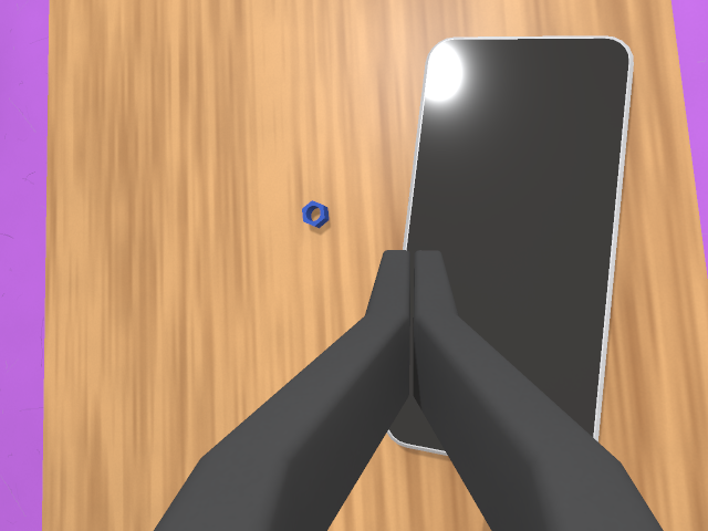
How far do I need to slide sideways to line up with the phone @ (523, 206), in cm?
4.1 centimeters to the right.
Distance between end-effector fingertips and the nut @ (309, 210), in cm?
10.0 centimeters.
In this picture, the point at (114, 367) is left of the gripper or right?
Left.
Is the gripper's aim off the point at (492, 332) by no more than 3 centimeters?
Nope.
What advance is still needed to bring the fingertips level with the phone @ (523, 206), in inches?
2.7 inches.
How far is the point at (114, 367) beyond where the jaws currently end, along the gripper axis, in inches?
2.8 inches.
